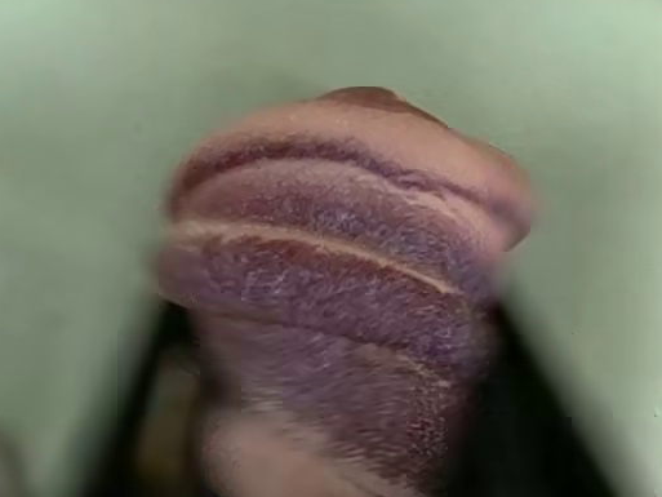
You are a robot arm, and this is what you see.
<question>Tell me the distance from the viewpoint to the roll near (338, 355).</question>
<answer>Approximately 0.10 m</answer>
<question>Give me the range from the camera to point (125, 242).</question>
<answer>Approximately 0.13 m</answer>
<question>So how far away from us is point (611, 187) in this picture?</question>
<answer>Approximately 0.14 m</answer>
<question>Depth estimate for point (582, 121), please.</question>
<answer>Approximately 0.13 m</answer>
<question>What's the camera depth reading for point (387, 307)?</question>
<answer>Approximately 0.10 m</answer>
<question>Find the distance between point (359, 347) and the camera.</question>
<answer>Approximately 0.10 m</answer>
<question>I want to know how far point (260, 274) is from the camera.</question>
<answer>Approximately 0.10 m</answer>
<question>In this picture, how far from the camera is point (25, 190)?</question>
<answer>Approximately 0.13 m</answer>
